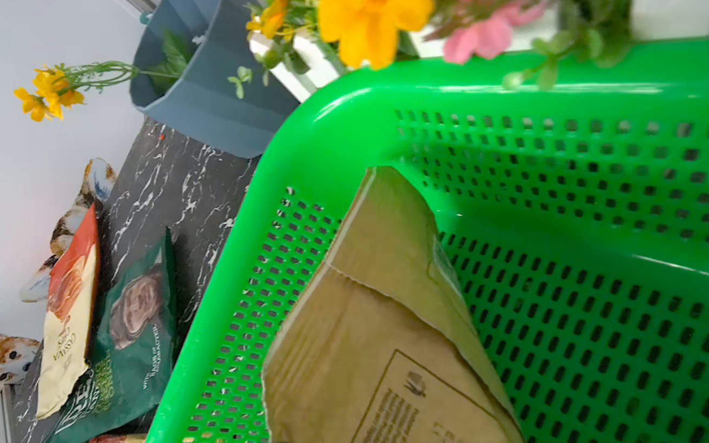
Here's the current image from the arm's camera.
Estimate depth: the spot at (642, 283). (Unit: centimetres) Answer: The z-distance from the camera to the spot at (642, 283) is 20.5 centimetres.
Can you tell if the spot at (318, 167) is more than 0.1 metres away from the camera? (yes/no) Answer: Yes.
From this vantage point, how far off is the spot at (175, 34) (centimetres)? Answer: The spot at (175, 34) sits 34.3 centimetres from the camera.
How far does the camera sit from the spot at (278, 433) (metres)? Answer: The estimated depth of the spot at (278, 433) from the camera is 0.087 metres.
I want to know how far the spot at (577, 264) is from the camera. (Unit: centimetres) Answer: From where the picture was taken, the spot at (577, 264) is about 21.9 centimetres away.
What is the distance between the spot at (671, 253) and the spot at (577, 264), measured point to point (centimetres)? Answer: Straight-line distance, the spot at (671, 253) to the spot at (577, 264): 3.3 centimetres.
